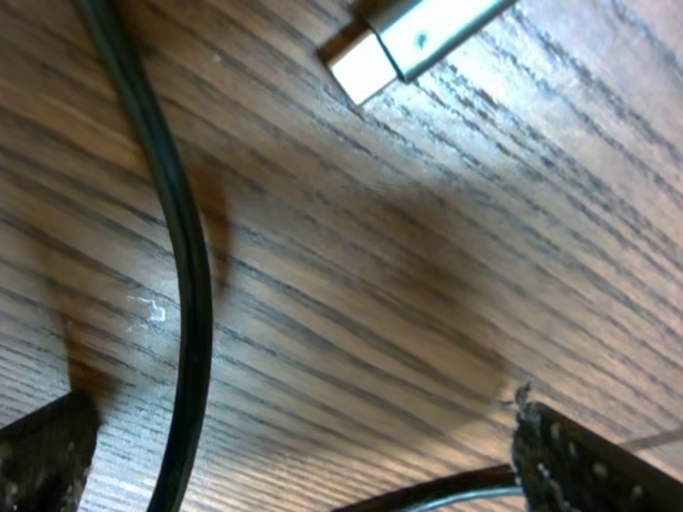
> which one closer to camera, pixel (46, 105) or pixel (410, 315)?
pixel (46, 105)
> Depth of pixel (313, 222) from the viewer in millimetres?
approximately 79 mm
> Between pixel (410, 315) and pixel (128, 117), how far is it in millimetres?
approximately 60 mm
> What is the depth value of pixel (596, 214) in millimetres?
approximately 86 mm
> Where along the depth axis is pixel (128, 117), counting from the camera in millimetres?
approximately 65 mm
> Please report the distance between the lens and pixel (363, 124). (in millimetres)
approximately 72 mm
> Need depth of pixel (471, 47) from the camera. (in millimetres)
approximately 69 mm
